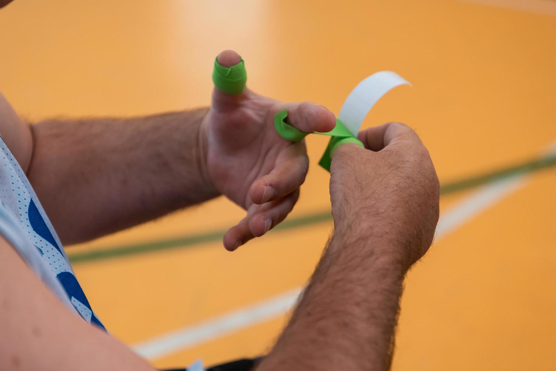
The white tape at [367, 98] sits 56.8cm from the camera.
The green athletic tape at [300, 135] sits 55.9cm from the camera.
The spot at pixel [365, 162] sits 51.4cm from the camera.
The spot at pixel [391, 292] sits 46.0cm from the camera.
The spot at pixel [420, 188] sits 49.8cm from the camera.
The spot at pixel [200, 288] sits 83.4cm from the camera.
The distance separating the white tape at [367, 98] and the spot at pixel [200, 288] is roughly 35.2cm.
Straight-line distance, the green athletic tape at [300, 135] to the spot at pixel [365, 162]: 6.5cm.
